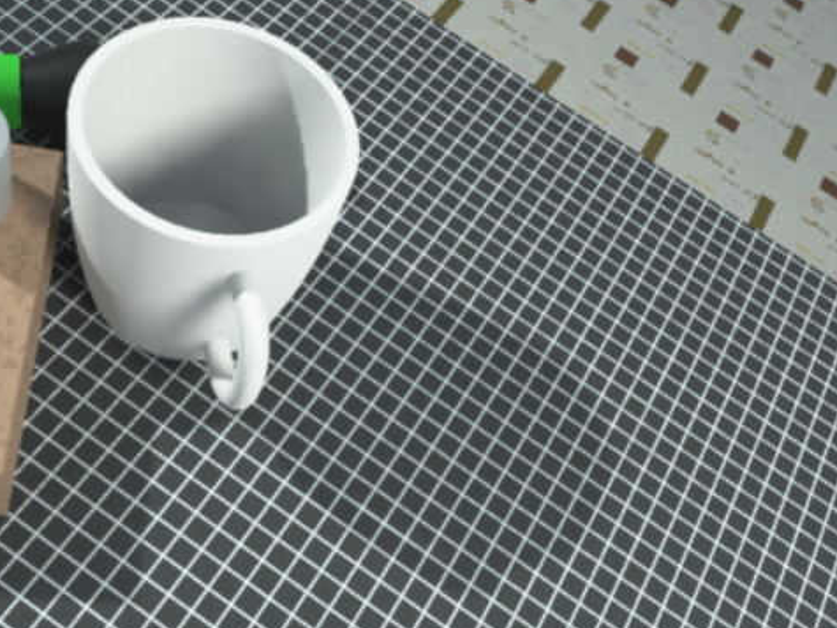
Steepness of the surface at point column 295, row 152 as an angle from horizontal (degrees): 86
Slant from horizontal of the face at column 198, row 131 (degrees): 84
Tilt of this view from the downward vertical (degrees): 36
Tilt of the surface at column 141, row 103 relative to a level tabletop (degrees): 87
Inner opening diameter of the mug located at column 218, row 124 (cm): 9.0
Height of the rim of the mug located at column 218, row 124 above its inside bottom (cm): 9.3
